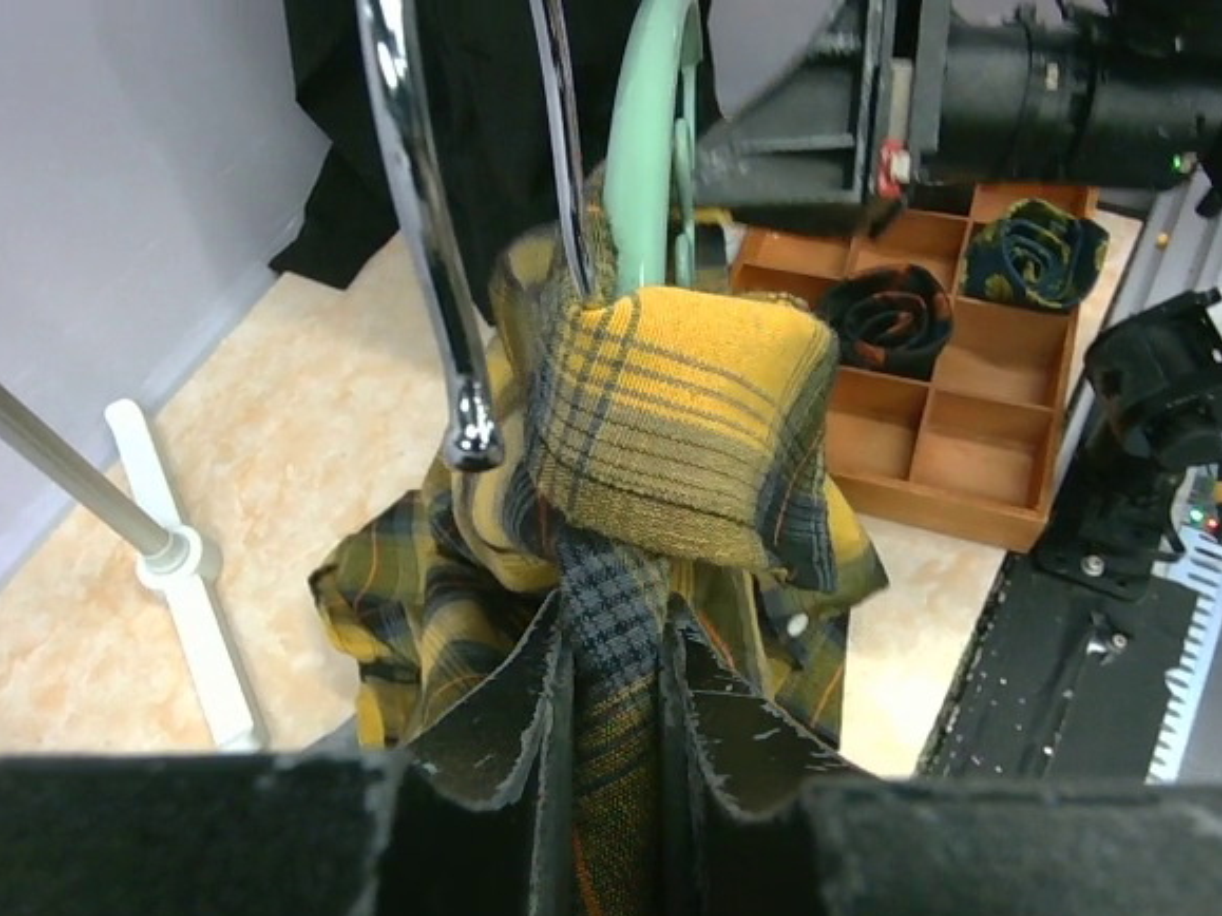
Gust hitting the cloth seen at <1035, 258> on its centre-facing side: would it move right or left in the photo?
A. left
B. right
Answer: B. right
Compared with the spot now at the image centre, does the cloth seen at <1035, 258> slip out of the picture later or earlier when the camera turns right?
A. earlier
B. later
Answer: B. later
